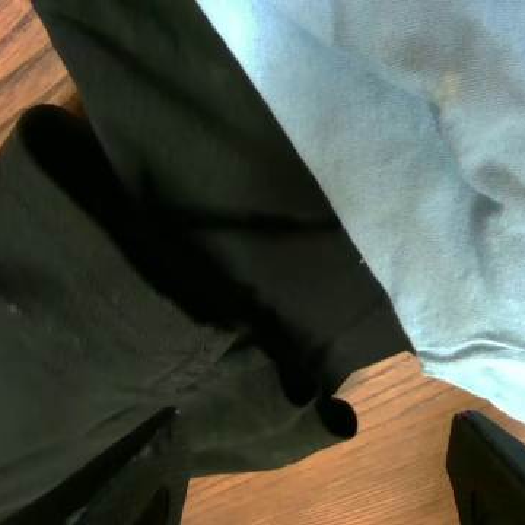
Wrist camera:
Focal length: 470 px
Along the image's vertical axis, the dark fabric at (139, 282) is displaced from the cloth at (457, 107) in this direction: down.
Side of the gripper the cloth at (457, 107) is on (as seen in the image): right
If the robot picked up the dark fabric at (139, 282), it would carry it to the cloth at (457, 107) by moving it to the right in the frame.
